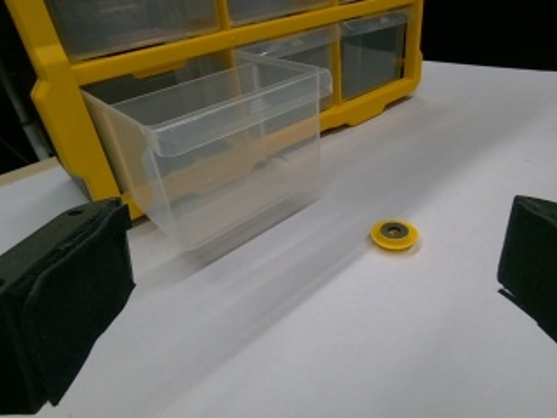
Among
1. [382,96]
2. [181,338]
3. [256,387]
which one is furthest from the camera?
[382,96]

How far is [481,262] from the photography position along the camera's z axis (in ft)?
0.72

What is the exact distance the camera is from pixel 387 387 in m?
0.16

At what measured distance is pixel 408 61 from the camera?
45.0cm

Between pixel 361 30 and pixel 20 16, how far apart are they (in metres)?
0.29

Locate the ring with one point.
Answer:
(394,235)

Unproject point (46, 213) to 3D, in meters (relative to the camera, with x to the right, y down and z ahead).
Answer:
(-0.201, 0.004, 0.331)

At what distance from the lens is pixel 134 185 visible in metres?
0.24

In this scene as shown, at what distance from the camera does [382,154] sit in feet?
1.15

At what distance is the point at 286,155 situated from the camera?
0.24 m

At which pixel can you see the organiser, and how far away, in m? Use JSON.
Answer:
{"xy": [60, 79], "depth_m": 0.227}

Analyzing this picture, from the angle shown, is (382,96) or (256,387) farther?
(382,96)

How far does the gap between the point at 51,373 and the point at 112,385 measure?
13.0cm

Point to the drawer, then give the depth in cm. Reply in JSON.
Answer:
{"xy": [218, 147], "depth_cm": 20.7}

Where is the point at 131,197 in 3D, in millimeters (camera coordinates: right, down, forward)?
(-105, -8, 274)

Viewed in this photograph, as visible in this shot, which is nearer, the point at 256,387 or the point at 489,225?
the point at 256,387

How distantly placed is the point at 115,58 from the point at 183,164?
0.11 metres

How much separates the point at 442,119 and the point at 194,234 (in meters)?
0.32

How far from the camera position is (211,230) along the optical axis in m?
0.23

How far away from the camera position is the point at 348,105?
404 mm
